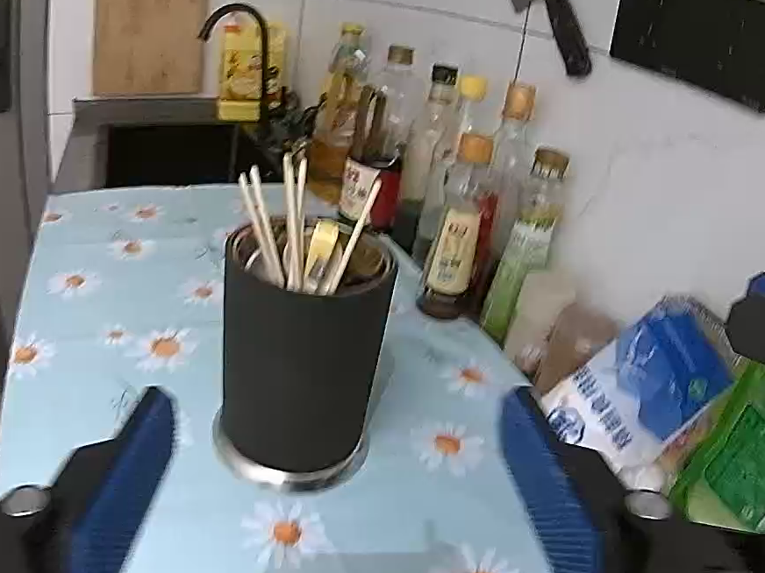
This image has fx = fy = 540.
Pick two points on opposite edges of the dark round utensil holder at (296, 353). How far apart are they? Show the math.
True size ≈ 9.9 cm
Edges: (223, 354), (377, 364)
Size in the image = √((377 − 223)² + (364 − 354)²) = 154 px
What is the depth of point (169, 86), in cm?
116.0
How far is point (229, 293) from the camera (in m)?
0.317
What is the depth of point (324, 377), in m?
0.319
